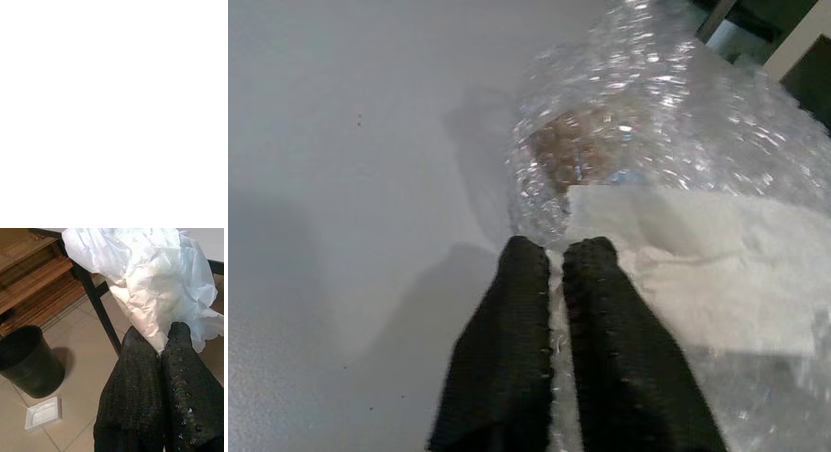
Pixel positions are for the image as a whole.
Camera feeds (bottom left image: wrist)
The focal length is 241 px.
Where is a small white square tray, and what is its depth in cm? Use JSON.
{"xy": [44, 413], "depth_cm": 98.2}
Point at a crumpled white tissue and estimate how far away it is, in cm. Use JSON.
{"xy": [143, 277], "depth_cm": 8.0}
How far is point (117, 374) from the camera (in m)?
0.068
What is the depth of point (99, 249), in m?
0.084
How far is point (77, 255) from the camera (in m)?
0.088
